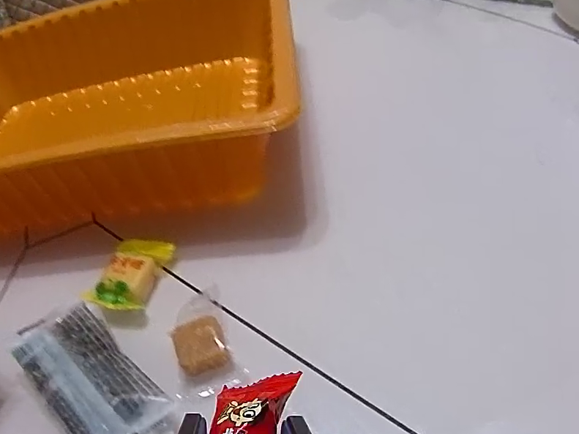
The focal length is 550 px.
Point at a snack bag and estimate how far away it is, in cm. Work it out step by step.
Pixel: (128, 278)
Opposite edges: (109, 260), (154, 286)
Span in the image = sqrt((154 - 109)^2 + (286 - 260)^2) = 52 px
True span: about 2.7 cm
Distance = focal length * true span / span in the image = 550 * 2.7 / 52 = 28.6 cm
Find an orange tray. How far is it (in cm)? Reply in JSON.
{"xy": [140, 100], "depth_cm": 38.8}
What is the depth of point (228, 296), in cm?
26.3
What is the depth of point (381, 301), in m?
0.245
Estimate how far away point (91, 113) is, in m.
0.391
